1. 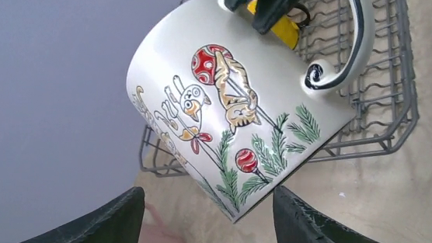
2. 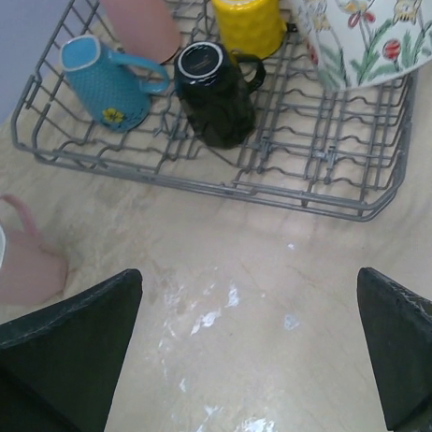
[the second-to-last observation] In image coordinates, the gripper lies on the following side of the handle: left.
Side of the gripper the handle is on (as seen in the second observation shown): left
